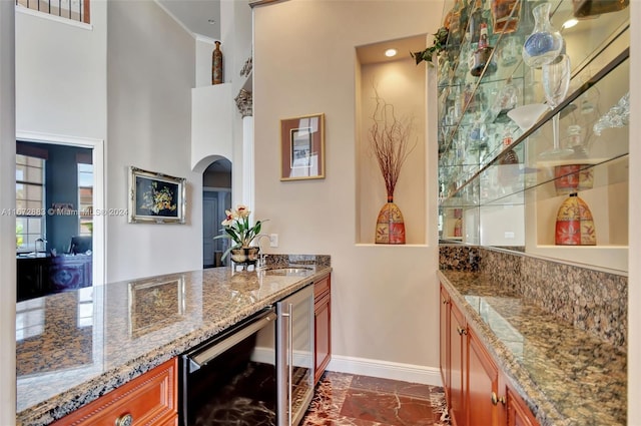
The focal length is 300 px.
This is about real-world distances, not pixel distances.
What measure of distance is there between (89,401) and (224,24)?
17.1 ft

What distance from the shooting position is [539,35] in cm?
96

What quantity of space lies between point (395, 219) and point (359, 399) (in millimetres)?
1426

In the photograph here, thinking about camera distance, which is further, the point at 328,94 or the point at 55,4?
the point at 55,4

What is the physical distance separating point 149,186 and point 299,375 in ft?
12.6

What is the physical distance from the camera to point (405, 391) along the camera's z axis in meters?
2.24

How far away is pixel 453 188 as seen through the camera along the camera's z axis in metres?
2.31

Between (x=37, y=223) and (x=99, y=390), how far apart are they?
531cm

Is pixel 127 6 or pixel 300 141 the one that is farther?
pixel 127 6

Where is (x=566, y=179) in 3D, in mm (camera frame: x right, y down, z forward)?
(908, -122, 1096)

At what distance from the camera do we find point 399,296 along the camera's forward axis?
7.95ft

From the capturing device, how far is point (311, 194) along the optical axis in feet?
8.67

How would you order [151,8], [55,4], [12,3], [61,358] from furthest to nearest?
[151,8] → [55,4] → [61,358] → [12,3]

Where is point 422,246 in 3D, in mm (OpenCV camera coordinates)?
(822, 267, 2398)

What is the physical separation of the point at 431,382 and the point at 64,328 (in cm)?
238

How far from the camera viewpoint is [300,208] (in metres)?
2.67

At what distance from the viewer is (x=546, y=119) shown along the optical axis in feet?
3.19

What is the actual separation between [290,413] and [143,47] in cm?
523

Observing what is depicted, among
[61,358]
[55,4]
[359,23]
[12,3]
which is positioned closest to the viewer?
[12,3]

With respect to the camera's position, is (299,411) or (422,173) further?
(422,173)

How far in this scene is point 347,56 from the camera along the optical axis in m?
2.60

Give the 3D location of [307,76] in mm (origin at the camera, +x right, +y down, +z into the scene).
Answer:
(-114, -1239, 2699)

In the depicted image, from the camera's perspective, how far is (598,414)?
1.69 feet
